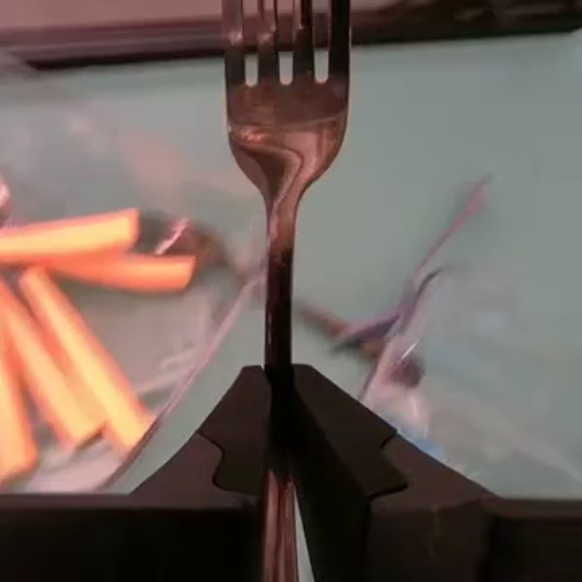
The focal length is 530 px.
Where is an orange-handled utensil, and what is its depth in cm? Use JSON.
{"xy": [94, 366], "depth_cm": 26.8}
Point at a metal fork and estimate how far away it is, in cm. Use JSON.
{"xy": [288, 115], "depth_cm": 9.9}
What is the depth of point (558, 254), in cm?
39.0
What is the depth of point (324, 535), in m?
0.077
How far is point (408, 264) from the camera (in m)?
0.358
